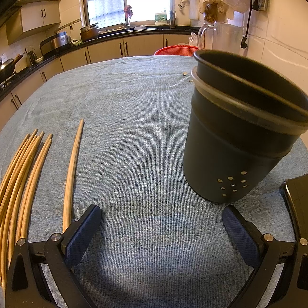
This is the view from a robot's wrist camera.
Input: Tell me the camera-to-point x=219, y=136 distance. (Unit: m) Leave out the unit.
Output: 0.064
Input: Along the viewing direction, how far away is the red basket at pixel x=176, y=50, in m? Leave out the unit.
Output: 0.708
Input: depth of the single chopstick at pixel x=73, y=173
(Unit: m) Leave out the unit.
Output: 0.132
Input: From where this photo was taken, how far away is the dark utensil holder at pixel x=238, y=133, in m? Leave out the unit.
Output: 0.055
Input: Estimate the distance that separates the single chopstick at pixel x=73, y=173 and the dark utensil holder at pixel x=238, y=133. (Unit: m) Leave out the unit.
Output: 0.146
